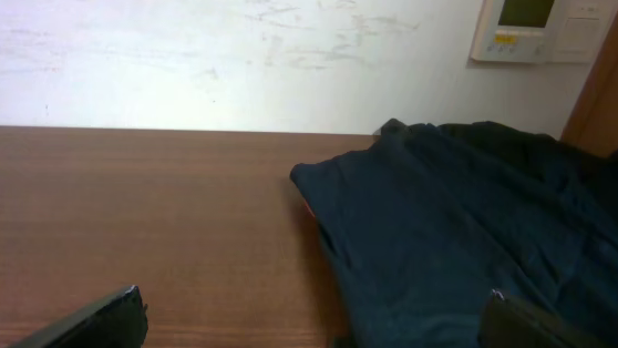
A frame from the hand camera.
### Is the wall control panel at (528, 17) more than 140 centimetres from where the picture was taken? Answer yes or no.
no

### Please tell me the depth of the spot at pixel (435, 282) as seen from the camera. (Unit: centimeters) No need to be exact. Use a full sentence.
The distance between the lens and the spot at pixel (435, 282) is 29 centimetres.

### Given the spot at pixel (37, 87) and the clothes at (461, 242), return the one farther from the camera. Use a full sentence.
Looking at the spot at pixel (37, 87) and the clothes at (461, 242), the one further back is the spot at pixel (37, 87).

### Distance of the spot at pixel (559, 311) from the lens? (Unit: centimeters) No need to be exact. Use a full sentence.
Relative to the camera, the spot at pixel (559, 311) sits at a depth of 27 centimetres.

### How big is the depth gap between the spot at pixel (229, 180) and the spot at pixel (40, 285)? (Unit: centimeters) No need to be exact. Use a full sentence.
The spot at pixel (229, 180) is farther from the camera than the spot at pixel (40, 285) by 17 centimetres.

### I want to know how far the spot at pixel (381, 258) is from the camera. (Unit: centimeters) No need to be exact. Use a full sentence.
The camera is separated from the spot at pixel (381, 258) by 33 centimetres.

